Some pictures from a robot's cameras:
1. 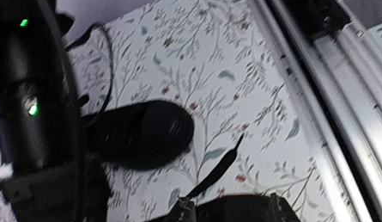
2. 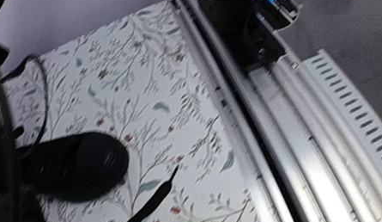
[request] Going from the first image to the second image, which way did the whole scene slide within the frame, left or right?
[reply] left
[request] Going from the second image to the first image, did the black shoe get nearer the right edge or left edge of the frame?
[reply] right edge
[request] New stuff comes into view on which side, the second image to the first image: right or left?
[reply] left
